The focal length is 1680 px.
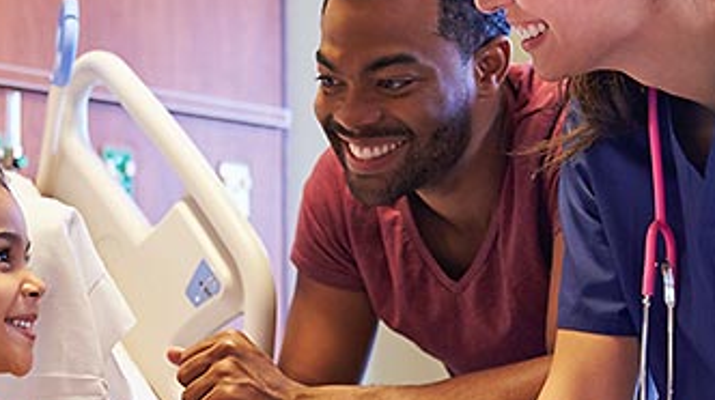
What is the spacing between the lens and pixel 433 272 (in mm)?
2256

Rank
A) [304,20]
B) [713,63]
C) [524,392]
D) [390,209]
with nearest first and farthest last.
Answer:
[713,63]
[524,392]
[390,209]
[304,20]

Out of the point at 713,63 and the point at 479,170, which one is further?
the point at 479,170

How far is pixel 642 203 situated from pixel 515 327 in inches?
18.9

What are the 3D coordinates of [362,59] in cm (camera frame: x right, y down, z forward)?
(1, -19, 226)

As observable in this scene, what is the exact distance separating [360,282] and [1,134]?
216 cm

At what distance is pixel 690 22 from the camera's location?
1624mm

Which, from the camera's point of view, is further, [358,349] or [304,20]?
[304,20]

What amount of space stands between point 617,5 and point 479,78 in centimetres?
69

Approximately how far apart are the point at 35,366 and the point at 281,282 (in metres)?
3.06

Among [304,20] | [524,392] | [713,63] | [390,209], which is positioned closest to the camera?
[713,63]

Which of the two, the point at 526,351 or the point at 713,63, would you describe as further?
the point at 526,351

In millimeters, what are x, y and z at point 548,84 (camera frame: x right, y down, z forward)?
(265, -160, 2374)

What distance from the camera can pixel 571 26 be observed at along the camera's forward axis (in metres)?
1.63

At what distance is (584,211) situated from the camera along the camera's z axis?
5.92ft

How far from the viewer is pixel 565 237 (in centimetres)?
183

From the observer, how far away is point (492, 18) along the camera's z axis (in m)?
2.31

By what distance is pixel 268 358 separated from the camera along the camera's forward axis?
2.14 metres

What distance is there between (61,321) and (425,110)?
1.90ft

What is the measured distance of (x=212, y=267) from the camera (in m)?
2.37

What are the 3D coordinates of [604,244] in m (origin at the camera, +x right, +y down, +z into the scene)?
(0.26, 0.05, 1.77)

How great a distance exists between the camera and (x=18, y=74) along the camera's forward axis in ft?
14.2

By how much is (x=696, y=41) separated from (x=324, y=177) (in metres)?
0.88
